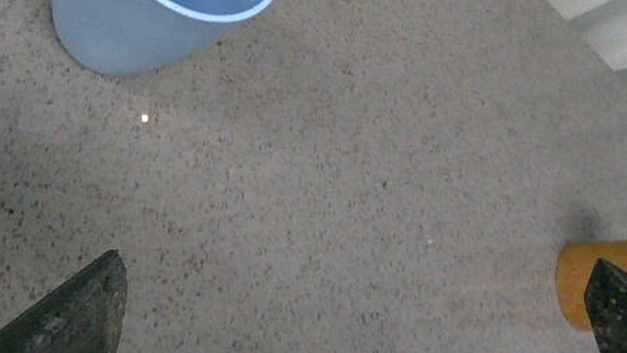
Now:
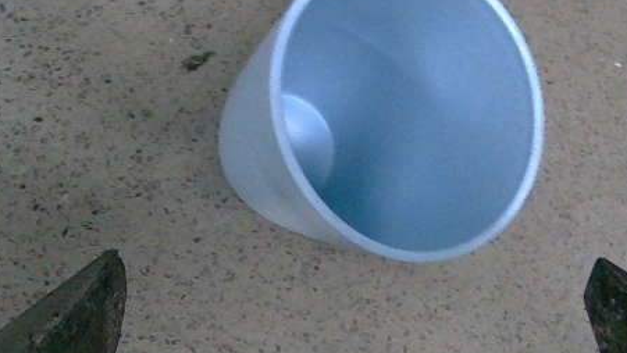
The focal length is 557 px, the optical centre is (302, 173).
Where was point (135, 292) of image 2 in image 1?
[4, 146]
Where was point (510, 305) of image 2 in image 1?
[317, 140]
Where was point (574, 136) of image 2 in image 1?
[343, 13]
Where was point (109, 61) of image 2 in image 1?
out of view
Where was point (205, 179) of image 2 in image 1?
[47, 53]
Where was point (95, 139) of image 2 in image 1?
out of view
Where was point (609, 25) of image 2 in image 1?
out of view
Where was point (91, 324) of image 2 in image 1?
on the gripper
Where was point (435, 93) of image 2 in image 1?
out of view
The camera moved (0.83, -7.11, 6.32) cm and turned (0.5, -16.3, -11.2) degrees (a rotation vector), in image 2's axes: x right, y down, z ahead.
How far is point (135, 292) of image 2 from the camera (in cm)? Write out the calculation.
In image 1: (4, 146)
Lens distortion: small
Without the rotation = (4, 146) rotated by (-0.5, 16.3, 11.2) degrees = (193, 116)
Parallax in y = 116 - 292 = -176 px
Pixels from centre = 116 - 173 = -57 px
Depth = (focal length * move down - pixels from centre * move ahead) / parallax = (557 * (-7.11) - (-57) * 6.32) / (-176) = (-3960.27 - (-360.24)) / (-176) = -3600.03 / (-176) = 20.5 cm
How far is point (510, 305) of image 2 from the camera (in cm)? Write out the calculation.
In image 1: (317, 140)
Lens distortion: small
Without the rotation = (317, 140) rotated by (-0.5, 16.3, 11.2) degrees = (486, 163)
Parallax in y = 163 - 305 = -142 px
Pixels from centre = 163 - 173 = -10 px
Depth = (focal length * move down - pixels from centre * move ahead) / parallax = (557 * (-7.11) - (-10) * 6.32) / (-142) = (-3960.27 - (-63.2)) / (-142) = -3897.07 / (-142) = 27.4 cm
